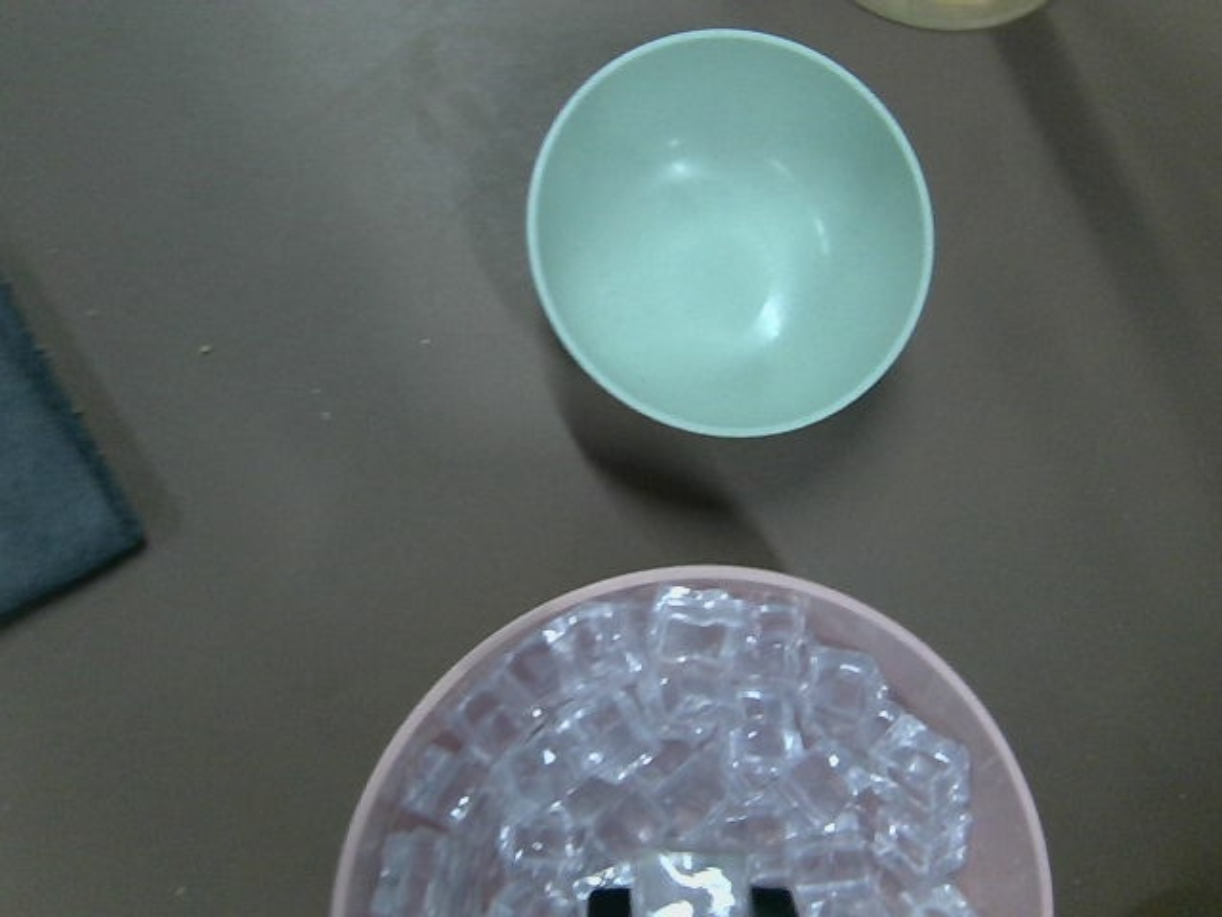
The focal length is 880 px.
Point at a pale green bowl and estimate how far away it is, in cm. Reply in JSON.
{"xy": [732, 218], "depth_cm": 34.2}
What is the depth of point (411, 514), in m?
0.332
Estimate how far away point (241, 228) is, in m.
0.331
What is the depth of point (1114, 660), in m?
0.355
